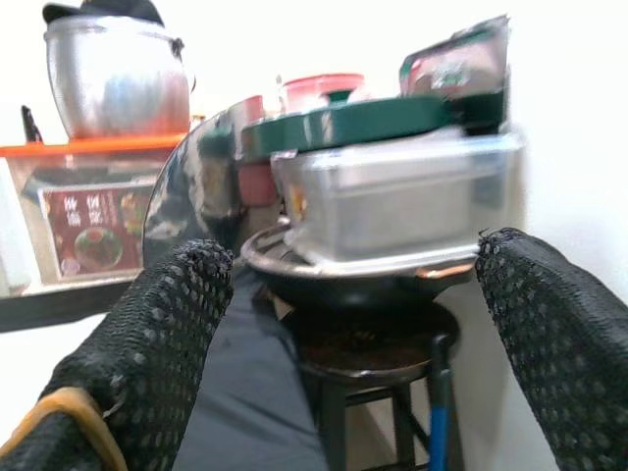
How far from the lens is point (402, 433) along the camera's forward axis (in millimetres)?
789

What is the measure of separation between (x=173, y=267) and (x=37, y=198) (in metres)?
0.930

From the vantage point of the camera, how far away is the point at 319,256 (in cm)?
56.2

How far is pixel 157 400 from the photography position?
63 mm

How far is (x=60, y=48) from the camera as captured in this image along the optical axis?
2.770ft

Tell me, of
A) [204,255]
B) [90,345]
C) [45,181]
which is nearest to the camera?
[90,345]

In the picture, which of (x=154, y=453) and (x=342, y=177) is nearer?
(x=154, y=453)

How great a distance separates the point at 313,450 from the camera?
13.86 inches

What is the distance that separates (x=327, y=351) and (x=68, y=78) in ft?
2.638

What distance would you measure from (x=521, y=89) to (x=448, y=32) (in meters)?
0.215

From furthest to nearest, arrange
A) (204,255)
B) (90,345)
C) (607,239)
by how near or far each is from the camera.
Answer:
(607,239)
(204,255)
(90,345)

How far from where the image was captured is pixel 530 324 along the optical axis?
76 millimetres

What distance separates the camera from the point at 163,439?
6.4 cm

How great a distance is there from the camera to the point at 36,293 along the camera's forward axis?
784 millimetres

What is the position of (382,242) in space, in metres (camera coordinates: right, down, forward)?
(0.090, 0.015, 0.501)

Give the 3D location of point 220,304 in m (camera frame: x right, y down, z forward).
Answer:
(-0.021, 0.017, 0.092)

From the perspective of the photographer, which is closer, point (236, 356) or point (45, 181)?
point (236, 356)

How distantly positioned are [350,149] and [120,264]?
24.35 inches

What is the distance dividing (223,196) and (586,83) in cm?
70.2

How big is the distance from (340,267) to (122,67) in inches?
27.54

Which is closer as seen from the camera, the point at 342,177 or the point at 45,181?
the point at 342,177

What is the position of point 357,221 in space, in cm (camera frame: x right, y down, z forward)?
(5.8, -1.2, 49.3)

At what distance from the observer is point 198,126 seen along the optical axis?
0.877m
